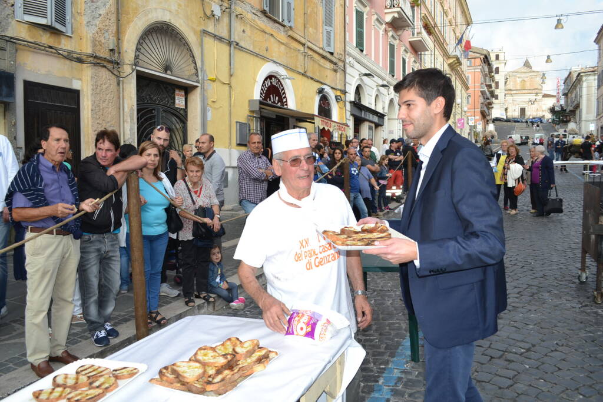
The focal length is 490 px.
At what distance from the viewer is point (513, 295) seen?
6.02 m

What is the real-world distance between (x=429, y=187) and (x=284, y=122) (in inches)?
608

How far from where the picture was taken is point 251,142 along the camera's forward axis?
7.77 meters

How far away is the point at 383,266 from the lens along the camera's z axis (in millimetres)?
4441

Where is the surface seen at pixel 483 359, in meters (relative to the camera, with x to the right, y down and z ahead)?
(1.55, 1.35, 4.19)

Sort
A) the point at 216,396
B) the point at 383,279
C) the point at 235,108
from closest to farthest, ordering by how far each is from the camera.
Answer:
the point at 216,396
the point at 383,279
the point at 235,108

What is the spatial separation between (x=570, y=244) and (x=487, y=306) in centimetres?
812

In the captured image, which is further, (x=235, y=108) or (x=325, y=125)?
(x=325, y=125)

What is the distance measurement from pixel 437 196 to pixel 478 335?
0.64 meters

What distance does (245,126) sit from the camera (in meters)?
13.9

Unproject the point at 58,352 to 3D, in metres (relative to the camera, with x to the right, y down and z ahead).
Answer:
(-2.03, 1.26, 4.08)

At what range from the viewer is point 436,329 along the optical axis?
2.19m

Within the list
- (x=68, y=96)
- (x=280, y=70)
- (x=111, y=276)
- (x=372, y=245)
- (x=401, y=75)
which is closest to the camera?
(x=372, y=245)

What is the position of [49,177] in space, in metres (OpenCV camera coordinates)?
(-2.07, -0.19, 4.03)

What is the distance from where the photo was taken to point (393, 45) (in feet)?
95.9

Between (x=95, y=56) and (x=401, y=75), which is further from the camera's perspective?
(x=401, y=75)

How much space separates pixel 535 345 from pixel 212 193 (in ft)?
12.8

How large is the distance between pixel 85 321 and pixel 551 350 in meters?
4.59

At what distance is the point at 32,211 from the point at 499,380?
12.7 ft

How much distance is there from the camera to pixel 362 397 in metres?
3.56

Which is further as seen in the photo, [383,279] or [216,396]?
[383,279]

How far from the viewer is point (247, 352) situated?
6.33ft

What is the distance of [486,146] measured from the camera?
29781 mm
